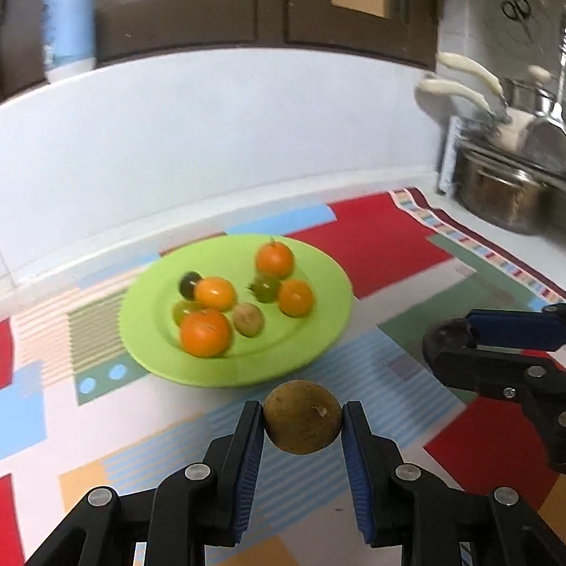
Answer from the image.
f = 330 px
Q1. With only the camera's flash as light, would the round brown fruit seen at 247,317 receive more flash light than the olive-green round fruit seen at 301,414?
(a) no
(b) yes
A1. (a) no

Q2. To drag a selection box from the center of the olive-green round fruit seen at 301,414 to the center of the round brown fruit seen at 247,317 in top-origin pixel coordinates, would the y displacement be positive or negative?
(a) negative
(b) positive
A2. (a) negative

